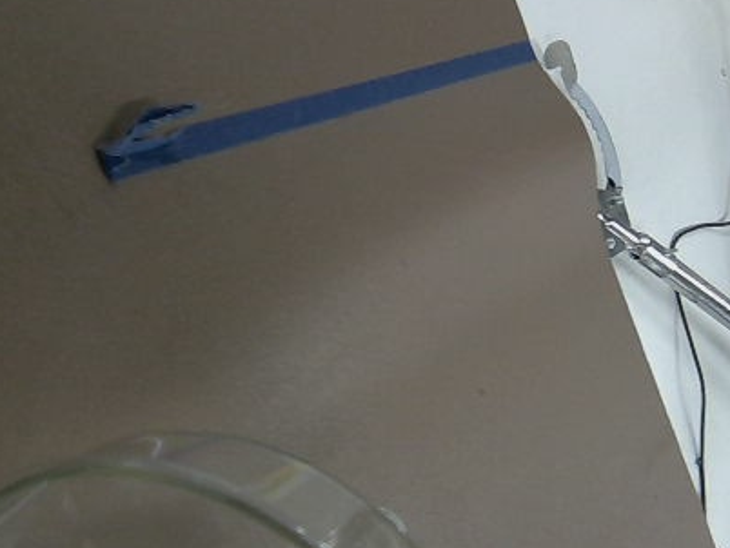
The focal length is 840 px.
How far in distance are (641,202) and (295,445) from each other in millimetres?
455

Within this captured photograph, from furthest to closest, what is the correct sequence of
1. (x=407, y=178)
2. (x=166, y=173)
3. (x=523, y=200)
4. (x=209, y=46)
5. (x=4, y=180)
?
(x=523, y=200) > (x=407, y=178) > (x=209, y=46) > (x=166, y=173) > (x=4, y=180)

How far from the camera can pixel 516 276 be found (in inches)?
13.59

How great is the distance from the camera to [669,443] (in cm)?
39.4

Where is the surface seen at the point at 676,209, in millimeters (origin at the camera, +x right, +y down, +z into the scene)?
(252, -52, 670)

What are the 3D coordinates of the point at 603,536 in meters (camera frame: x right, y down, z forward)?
(0.101, 0.111, 0.348)

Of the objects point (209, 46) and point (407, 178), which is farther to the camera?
point (407, 178)

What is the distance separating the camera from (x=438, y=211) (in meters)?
0.323

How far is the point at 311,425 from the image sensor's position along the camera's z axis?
26.4 cm

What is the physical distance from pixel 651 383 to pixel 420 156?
0.550 ft

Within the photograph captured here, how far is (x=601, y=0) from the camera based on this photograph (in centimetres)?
65.5

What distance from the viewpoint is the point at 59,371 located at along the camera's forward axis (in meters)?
0.217

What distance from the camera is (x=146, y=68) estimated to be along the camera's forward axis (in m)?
0.253

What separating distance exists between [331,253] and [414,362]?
0.050 m

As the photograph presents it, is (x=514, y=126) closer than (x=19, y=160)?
No

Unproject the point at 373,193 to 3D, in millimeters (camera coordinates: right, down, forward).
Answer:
(3, -29, 302)

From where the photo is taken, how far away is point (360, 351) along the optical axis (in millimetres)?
283

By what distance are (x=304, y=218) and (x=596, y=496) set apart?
0.581 feet

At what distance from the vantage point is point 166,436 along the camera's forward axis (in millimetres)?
231

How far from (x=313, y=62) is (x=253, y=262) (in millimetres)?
79

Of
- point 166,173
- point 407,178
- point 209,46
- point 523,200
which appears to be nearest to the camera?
point 166,173

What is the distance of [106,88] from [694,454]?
0.517m

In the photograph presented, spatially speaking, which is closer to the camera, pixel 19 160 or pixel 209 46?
pixel 19 160
